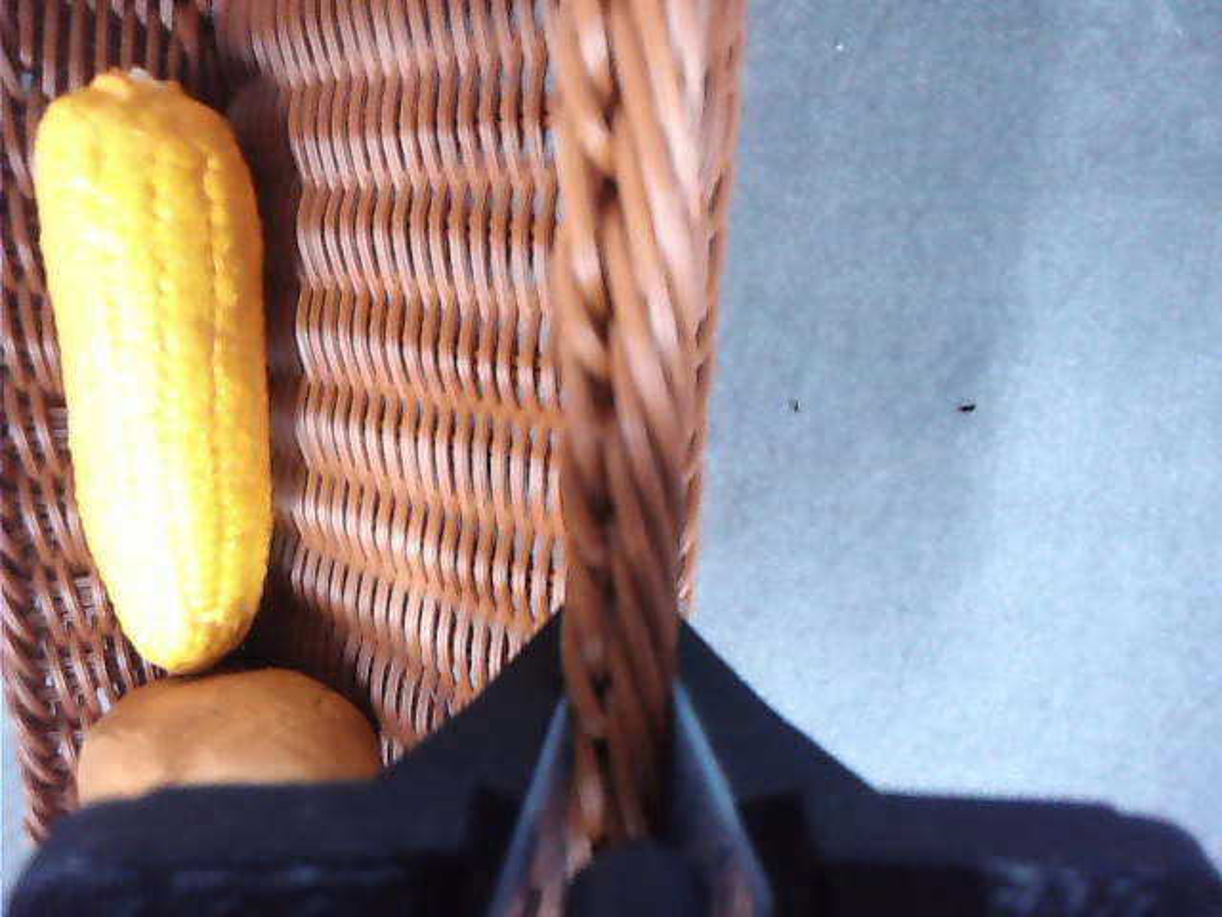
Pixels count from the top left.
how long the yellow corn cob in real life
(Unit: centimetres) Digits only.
13.4
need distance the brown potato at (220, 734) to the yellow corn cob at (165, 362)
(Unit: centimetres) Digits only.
8.3
